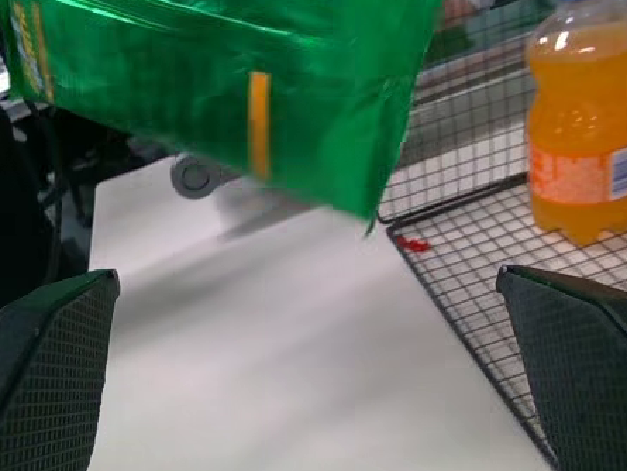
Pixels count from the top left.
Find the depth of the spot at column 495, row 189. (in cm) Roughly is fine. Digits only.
43
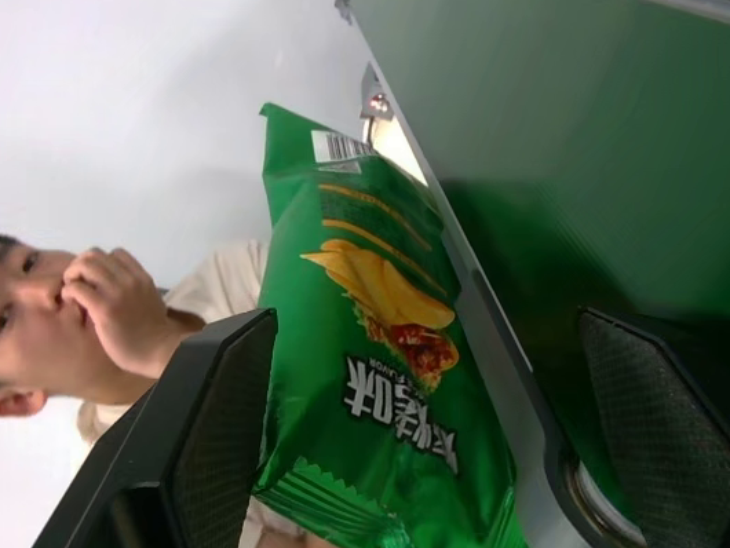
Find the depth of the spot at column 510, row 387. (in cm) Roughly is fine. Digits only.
12
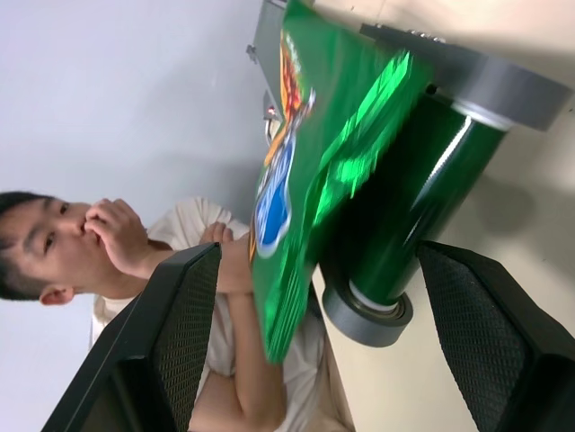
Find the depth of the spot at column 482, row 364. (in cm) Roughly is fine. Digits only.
7
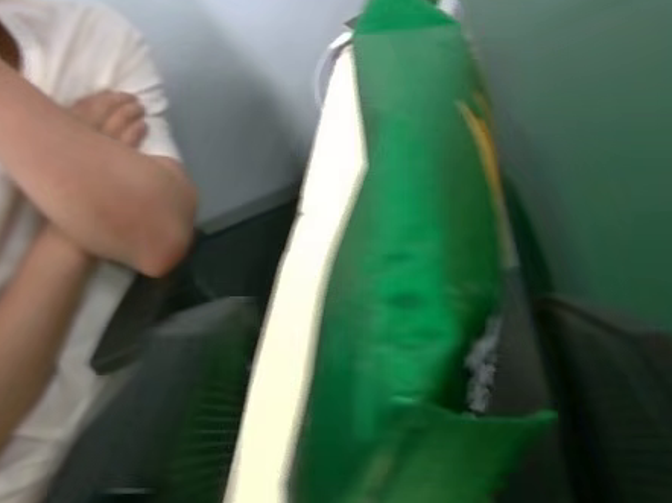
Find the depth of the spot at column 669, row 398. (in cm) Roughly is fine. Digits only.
7
